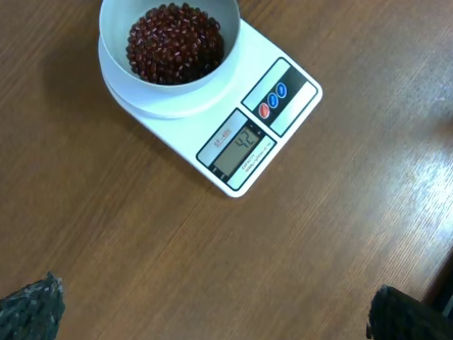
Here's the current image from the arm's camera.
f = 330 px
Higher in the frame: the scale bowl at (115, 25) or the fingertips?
the scale bowl at (115, 25)
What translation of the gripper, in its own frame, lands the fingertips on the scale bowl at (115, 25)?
left 9.7 cm, up 7.0 cm, forward 26.2 cm
